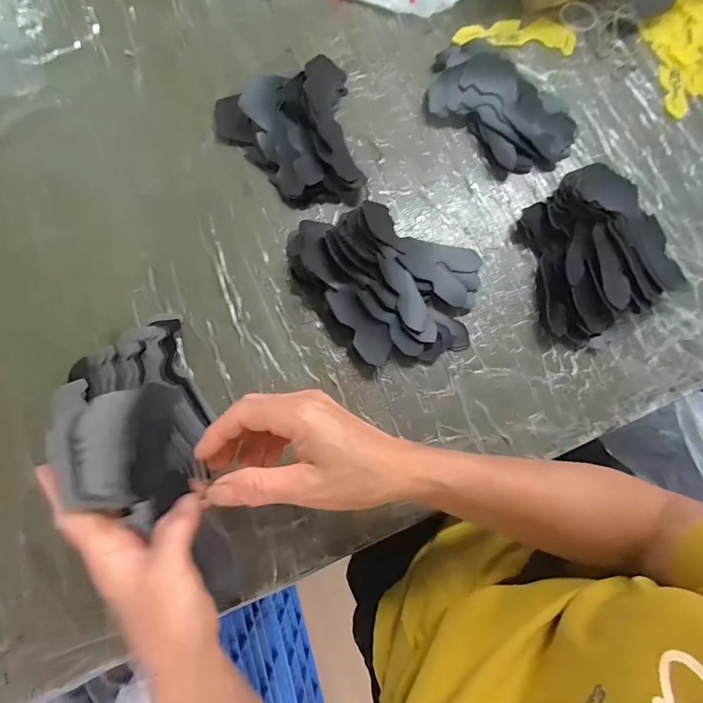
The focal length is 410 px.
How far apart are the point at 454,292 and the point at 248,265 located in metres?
0.210

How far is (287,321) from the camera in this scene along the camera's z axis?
41.0cm

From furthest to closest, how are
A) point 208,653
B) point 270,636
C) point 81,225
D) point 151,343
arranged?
point 270,636 → point 81,225 → point 151,343 → point 208,653

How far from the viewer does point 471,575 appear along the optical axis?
0.352 metres

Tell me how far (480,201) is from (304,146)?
198 millimetres

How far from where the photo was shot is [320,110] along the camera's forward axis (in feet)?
1.475

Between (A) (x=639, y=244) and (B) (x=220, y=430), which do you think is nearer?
(B) (x=220, y=430)

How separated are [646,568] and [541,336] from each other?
0.211 meters

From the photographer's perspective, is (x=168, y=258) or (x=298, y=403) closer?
(x=298, y=403)

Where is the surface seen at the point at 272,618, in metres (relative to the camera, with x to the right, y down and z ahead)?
(-0.146, 0.495, 0.761)

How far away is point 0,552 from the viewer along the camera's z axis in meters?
0.349

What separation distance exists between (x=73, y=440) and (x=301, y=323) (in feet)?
0.708

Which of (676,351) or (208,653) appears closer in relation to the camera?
(208,653)

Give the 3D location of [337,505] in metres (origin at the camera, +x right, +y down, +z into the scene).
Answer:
(-0.008, 0.091, 0.242)

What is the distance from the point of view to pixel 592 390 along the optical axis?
40.2 cm

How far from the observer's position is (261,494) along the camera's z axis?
0.781 feet

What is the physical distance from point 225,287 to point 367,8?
0.389 m

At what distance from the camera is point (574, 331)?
1.319 ft

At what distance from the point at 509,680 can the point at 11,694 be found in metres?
0.380

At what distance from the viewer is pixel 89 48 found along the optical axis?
470 millimetres

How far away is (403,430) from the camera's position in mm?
388

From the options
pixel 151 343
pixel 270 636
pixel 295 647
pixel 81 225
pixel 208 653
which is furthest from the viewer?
pixel 295 647

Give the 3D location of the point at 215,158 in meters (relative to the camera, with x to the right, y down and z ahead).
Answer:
(-0.146, -0.208, 0.442)
